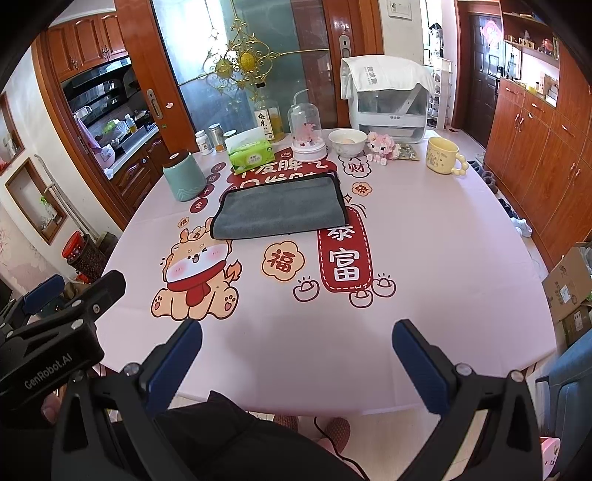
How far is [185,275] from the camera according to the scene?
0.444 metres

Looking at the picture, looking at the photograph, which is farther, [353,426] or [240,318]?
[353,426]

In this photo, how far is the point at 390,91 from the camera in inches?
20.31

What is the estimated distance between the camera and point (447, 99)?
79.50 inches

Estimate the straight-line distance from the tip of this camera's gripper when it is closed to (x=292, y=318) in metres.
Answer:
0.238

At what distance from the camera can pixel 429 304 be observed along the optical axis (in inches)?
12.83

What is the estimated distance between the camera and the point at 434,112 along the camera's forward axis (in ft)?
7.595

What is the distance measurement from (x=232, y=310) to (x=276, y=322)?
0.285ft

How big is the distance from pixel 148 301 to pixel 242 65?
83.5 cm

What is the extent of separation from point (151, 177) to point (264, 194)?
1.601 meters

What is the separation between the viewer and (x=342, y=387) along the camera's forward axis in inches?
10.93

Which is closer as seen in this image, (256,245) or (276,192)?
(256,245)

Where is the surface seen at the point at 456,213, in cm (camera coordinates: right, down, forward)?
(37.7, -9.7, 43.2)

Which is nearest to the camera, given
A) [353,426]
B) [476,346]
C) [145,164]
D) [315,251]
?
[476,346]

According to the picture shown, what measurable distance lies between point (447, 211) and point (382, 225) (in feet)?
0.596

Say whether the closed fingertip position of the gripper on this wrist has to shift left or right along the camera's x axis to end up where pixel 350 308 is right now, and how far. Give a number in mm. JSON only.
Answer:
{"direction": "right", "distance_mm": 84}

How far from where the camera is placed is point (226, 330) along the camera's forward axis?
358 millimetres

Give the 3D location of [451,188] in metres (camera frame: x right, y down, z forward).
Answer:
(0.416, -0.179, 0.487)

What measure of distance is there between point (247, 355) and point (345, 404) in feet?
0.552

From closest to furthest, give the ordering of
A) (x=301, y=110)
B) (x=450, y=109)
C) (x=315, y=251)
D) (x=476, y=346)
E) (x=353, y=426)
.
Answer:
(x=476, y=346), (x=315, y=251), (x=301, y=110), (x=353, y=426), (x=450, y=109)

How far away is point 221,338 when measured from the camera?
1.149ft

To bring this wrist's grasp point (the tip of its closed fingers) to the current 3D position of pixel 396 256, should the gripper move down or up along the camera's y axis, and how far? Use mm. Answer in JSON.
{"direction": "up", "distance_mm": 32}

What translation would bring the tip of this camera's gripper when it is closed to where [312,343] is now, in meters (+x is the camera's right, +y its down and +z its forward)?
(0.022, 0.100, 0.197)

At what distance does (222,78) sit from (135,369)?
965mm

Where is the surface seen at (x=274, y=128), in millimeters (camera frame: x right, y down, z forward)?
(-83, -458, 727)

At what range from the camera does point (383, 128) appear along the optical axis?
1.985 ft
